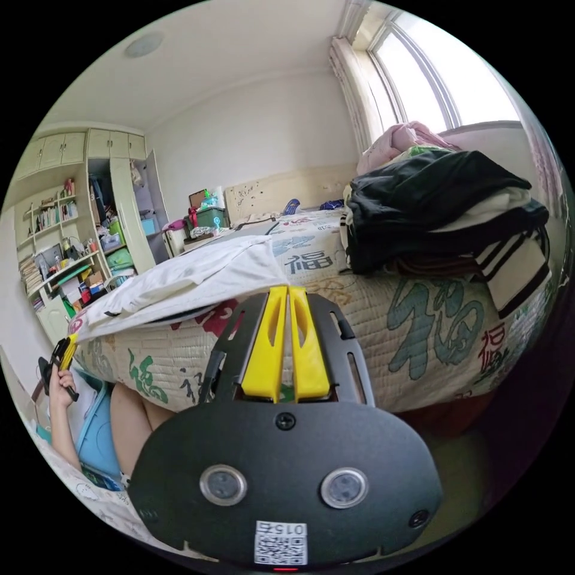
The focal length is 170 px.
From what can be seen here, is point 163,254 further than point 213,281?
Yes

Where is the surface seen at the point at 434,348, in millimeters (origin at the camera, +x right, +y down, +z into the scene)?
(226, 87, 190)

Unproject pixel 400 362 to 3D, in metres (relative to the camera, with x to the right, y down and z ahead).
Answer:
(0.168, 0.104, 0.204)

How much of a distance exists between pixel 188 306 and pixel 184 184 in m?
4.19

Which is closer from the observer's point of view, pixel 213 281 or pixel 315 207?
pixel 213 281

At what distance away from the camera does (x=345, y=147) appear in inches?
98.15

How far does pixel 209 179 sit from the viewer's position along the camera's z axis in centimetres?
290.5

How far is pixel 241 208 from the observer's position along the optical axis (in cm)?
308.2

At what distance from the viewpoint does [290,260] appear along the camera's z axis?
0.43 metres

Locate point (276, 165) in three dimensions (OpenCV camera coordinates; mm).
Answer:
(-209, -2490, 2766)

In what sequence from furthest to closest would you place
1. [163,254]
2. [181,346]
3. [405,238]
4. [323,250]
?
[163,254]
[323,250]
[181,346]
[405,238]

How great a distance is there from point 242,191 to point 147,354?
3.50 m

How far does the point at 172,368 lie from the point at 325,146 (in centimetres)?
387.9

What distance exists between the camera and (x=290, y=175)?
282.3cm

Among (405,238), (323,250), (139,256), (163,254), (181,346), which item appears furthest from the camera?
(163,254)

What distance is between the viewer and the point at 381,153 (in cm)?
89.9

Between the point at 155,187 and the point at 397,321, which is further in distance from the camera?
the point at 155,187

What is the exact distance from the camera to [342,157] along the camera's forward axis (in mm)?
2597

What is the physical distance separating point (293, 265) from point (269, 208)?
3.10 m

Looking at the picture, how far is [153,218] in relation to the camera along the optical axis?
3.14m

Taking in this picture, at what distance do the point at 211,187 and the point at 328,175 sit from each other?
7.971ft

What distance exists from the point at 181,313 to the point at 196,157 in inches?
165.90

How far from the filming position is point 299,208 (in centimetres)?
298.7
